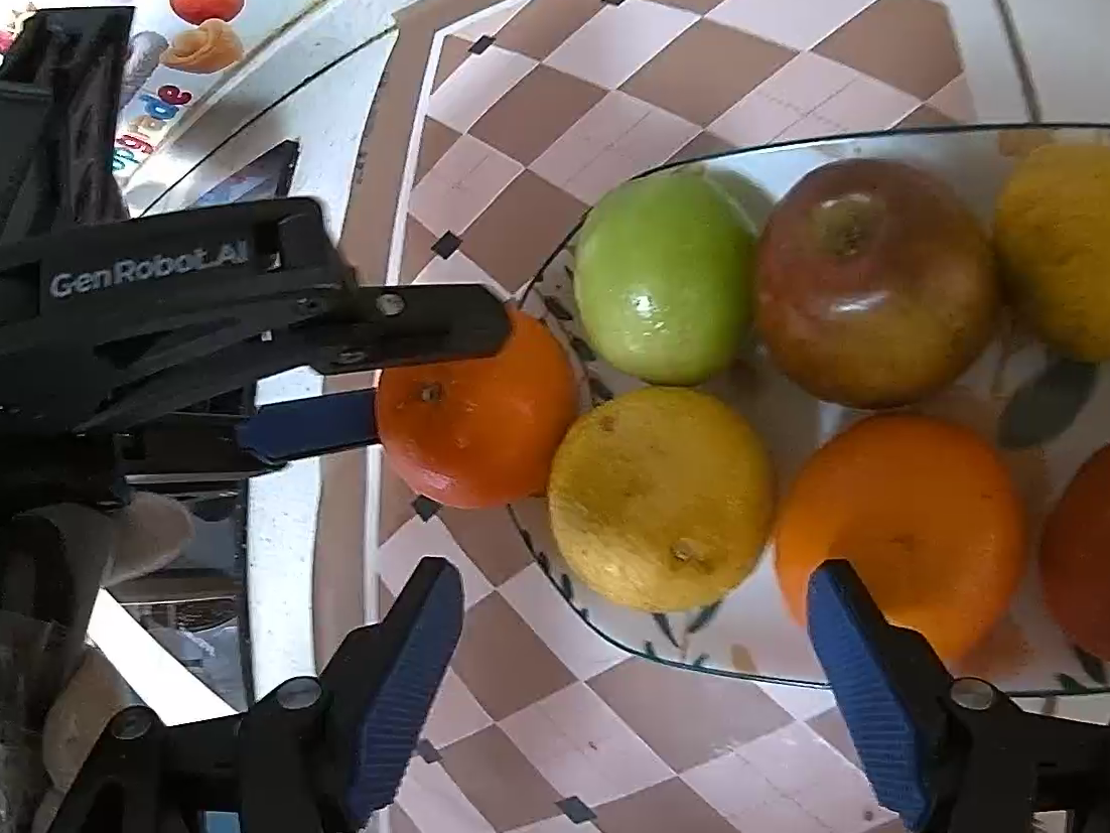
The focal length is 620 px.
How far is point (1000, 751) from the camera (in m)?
0.060
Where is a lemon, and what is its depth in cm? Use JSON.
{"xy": [662, 475], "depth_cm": 14.1}
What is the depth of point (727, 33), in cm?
21.8
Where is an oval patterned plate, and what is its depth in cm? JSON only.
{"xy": [1042, 407], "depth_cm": 15.0}
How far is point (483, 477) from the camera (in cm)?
16.5
